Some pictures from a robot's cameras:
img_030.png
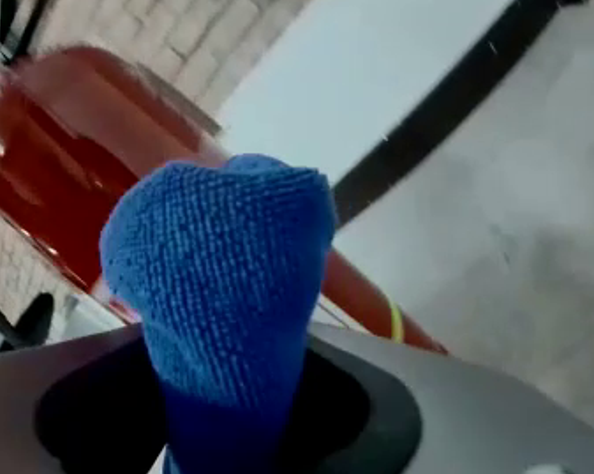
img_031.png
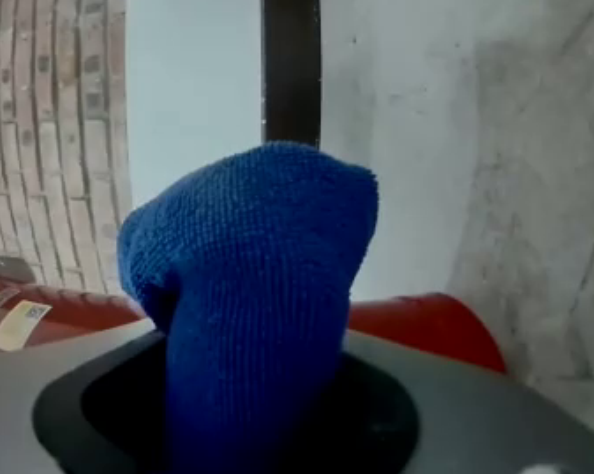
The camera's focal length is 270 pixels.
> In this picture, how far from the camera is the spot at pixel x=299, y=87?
It's about 36.3 centimetres away.
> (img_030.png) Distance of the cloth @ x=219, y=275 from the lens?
I'd estimate 6.1 centimetres.
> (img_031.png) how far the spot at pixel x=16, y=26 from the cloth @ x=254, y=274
Roughly 70.5 centimetres in a straight line.
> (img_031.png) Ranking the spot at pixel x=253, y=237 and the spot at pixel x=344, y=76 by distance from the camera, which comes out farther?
The spot at pixel x=344, y=76 is more distant.
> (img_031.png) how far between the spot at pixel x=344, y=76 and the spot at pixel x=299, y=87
approx 9.7 centimetres
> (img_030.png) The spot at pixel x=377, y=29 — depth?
I'd estimate 35.2 centimetres.
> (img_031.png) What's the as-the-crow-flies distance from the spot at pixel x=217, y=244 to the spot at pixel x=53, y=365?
approx 5.8 centimetres
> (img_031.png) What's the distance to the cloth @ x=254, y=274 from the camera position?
I'd estimate 6.5 centimetres.
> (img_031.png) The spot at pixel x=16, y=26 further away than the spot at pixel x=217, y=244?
Yes
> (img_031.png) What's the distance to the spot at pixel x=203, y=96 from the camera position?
Its depth is about 35.1 centimetres.
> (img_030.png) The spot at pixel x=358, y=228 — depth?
The camera is 54.6 centimetres from the spot at pixel x=358, y=228.
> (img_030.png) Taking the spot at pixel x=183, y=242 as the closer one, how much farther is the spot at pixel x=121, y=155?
The spot at pixel x=121, y=155 sits 3.7 centimetres further back.
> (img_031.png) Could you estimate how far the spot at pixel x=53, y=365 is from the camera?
About 5.1 centimetres.
